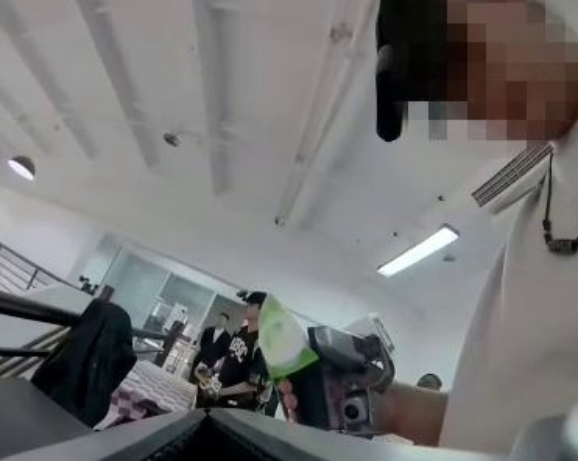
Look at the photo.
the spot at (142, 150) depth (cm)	333
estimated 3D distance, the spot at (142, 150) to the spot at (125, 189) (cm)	82
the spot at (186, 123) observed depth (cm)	293
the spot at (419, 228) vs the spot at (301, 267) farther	spot at (301, 267)
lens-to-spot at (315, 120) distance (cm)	229
